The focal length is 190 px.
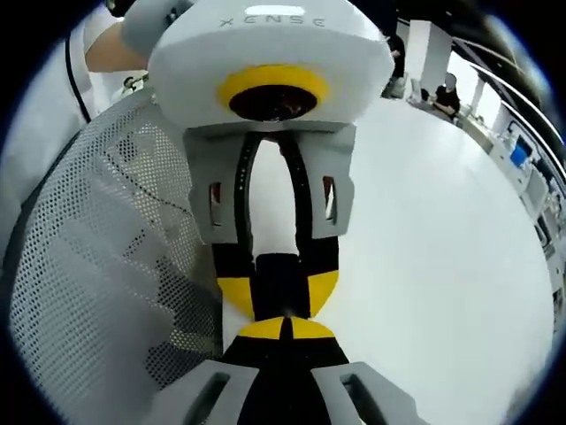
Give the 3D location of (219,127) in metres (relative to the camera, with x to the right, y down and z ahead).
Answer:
(-0.030, -0.046, 0.075)

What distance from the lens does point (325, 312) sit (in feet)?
0.469

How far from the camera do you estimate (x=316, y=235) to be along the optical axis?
0.361 feet

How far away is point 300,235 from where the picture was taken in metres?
0.114

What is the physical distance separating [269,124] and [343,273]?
0.457ft

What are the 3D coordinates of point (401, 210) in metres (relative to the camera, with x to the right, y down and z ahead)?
(0.152, -0.021, 0.208)

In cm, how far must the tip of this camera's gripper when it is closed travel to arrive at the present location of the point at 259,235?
8.2

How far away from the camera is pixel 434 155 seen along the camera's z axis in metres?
0.307

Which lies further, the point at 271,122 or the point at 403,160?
the point at 403,160

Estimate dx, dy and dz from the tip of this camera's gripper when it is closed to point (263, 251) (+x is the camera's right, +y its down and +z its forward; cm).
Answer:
(-3.1, -3.1, 4.8)

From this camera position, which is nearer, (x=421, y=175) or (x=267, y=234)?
(x=267, y=234)

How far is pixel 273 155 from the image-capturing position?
0.869 ft

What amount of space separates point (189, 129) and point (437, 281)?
25.7 centimetres

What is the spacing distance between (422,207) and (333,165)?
20.7 cm

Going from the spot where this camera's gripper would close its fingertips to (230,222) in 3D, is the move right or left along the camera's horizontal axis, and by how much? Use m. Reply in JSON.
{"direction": "left", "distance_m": 0.042}

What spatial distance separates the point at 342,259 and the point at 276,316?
3.25 inches

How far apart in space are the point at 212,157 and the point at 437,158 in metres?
0.463

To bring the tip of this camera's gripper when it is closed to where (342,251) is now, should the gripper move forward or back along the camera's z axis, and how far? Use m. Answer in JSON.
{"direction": "forward", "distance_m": 0.049}

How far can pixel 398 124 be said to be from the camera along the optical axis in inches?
15.16

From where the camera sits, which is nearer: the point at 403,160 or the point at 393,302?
the point at 393,302

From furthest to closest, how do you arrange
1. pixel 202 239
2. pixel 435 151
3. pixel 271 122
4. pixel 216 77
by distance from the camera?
pixel 435 151
pixel 202 239
pixel 271 122
pixel 216 77

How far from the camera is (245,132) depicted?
0.270ft

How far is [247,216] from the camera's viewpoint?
0.373ft

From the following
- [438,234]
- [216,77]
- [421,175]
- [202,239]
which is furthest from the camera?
[421,175]

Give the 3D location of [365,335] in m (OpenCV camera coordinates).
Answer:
(0.070, 0.093, 0.129)

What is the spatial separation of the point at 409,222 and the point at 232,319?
22.5 centimetres

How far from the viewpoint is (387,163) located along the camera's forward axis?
26.5 centimetres
